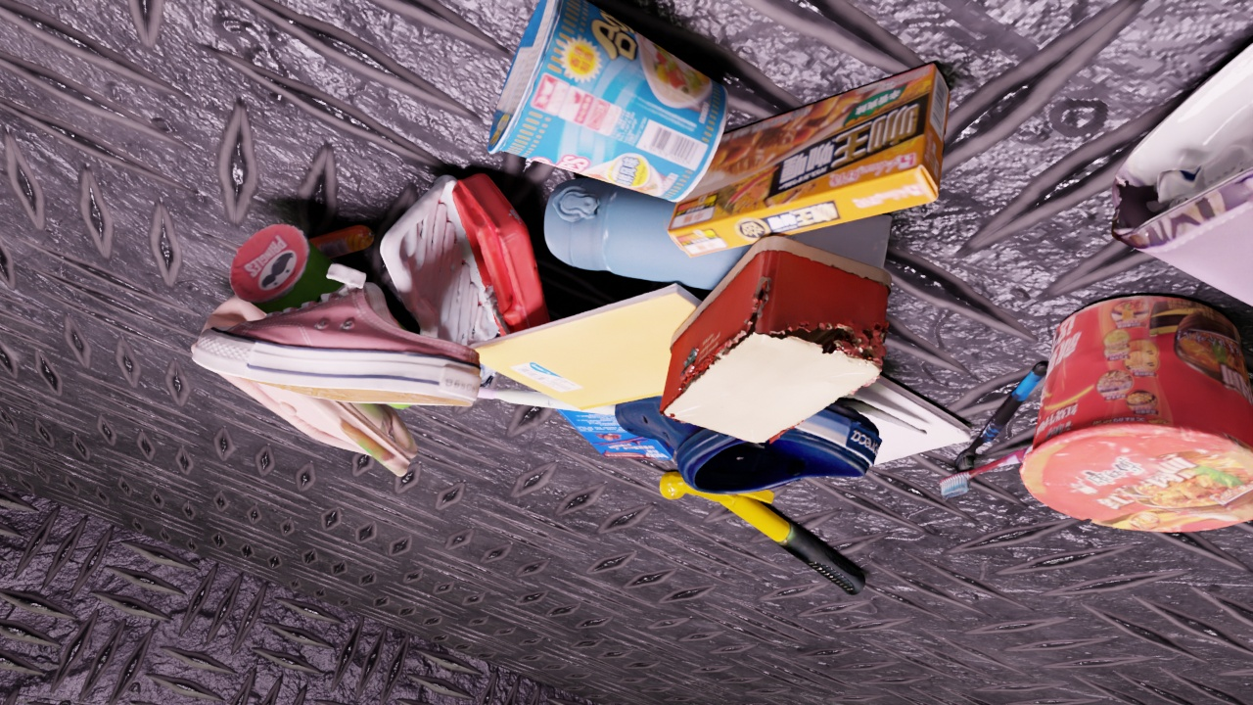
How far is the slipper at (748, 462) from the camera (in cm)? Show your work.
Edge pixels: (623, 427), (881, 439)
Physical span across the view: about 21.4 cm
Span in pixels = sqrt((881 - 623)^2 + (439 - 427)^2) = 258 px
Focal length: about 900 px
Distance = focal length * physical span / span in pixels = 900 * 21.4 / 258 = 74.7 cm
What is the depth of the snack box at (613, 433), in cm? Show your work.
Edge pixels: (559, 411), (671, 459)
Physical span across the view: about 12.0 cm
Span in pixels = sqrt((671 - 559)^2 + (459 - 411)^2) = 122 px
Distance = focal length * physical span / span in pixels = 900 * 12.0 / 122 = 88.5 cm
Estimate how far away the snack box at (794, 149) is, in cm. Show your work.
Edge pixels: (671, 219), (945, 128)
Physical span across the view: about 16.0 cm
Span in pixels = sqrt((945 - 671)^2 + (219 - 128)^2) = 289 px
Distance = focal length * physical span / span in pixels = 900 * 16.0 / 289 = 49.8 cm
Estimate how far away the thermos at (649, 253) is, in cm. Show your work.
Edge pixels: (543, 221), (884, 264)
Physical span across the view: about 22.3 cm
Span in pixels = sqrt((884 - 543)^2 + (264 - 221)^2) = 344 px
Distance = focal length * physical span / span in pixels = 900 * 22.3 / 344 = 58.3 cm
